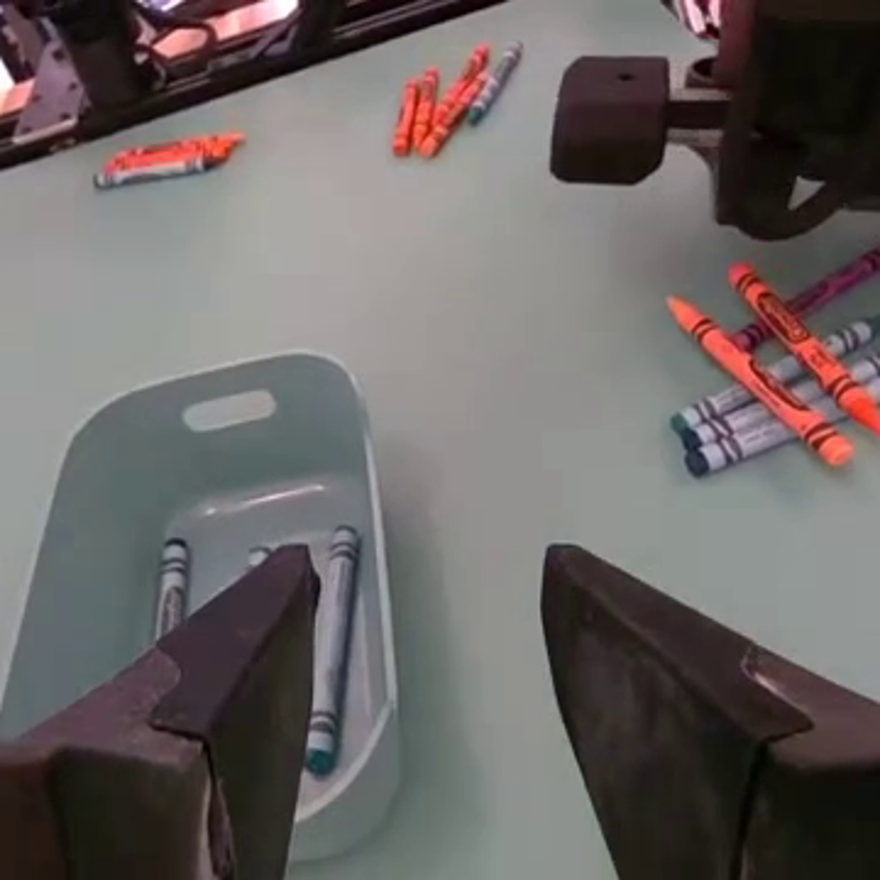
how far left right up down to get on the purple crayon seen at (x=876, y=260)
Right 19.4 cm and up 1.9 cm
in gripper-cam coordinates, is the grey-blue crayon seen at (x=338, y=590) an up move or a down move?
Down
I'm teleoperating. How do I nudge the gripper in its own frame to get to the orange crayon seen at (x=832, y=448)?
Right 14.2 cm, down 3.1 cm and forward 14.1 cm
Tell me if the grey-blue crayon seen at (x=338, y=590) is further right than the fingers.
No
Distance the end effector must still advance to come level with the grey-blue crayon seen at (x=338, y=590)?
13.5 cm
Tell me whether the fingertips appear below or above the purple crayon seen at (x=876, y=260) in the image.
Below
